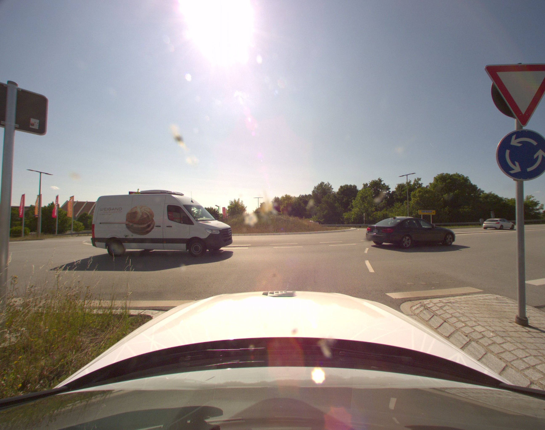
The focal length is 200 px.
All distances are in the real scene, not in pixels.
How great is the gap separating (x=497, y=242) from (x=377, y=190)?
2176 inches

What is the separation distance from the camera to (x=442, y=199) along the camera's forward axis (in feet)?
142

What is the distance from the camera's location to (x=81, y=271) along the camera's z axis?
603 cm

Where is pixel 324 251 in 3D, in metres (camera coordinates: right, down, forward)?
(2.06, 1.61, 8.80)

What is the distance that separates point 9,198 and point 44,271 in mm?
5917

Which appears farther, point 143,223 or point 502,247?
point 502,247

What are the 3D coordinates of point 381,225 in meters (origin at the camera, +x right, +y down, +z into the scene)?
(4.88, 0.55, 9.49)

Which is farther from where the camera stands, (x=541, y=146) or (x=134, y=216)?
(x=134, y=216)

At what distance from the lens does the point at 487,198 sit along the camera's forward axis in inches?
1953

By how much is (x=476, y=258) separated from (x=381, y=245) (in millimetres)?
3683

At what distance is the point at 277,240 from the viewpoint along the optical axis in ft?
43.8

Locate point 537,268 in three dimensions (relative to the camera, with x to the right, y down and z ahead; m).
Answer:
(7.05, 1.46, 5.51)

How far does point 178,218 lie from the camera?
803 centimetres

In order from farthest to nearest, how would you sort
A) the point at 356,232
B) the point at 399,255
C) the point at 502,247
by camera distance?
the point at 356,232, the point at 502,247, the point at 399,255

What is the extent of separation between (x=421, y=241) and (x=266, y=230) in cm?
1541

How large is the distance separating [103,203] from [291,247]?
8.49 metres

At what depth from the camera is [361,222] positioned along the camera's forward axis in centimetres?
4635

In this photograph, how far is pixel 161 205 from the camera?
832cm

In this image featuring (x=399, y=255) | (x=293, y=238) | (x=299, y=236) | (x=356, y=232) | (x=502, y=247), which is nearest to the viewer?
(x=399, y=255)

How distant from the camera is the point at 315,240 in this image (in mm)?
12958

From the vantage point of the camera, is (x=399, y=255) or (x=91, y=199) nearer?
(x=399, y=255)

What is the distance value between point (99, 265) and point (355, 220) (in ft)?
150

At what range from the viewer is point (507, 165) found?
243 centimetres
